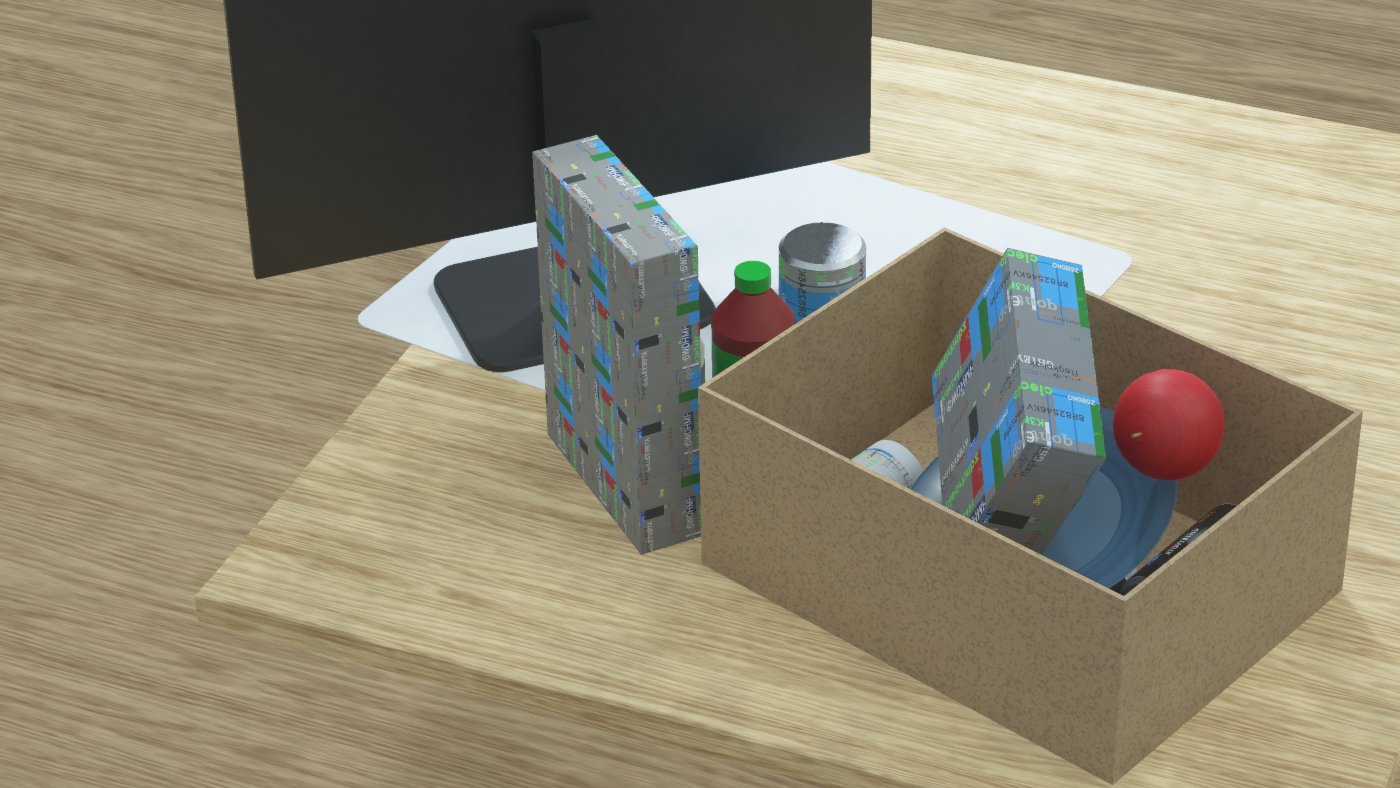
The distance between the lens and point x=1196, y=431 is 2.51 metres.
Between the monitor at pixel x=502, y=86 and the box at pixel x=1020, y=402, the distance is 0.60 metres.
The camera is separated from the box at pixel x=1020, y=402 by 2.47 metres.
The distance between the lens and point x=646, y=479 is 2.65 metres.
Out of point x=303, y=663 and point x=1397, y=437, the one further from the camera is point x=303, y=663.
Point x=631, y=364 sits 2.58 metres from the camera.
From where the picture was taken, the monitor at pixel x=502, y=86 is about 2.83 metres away.
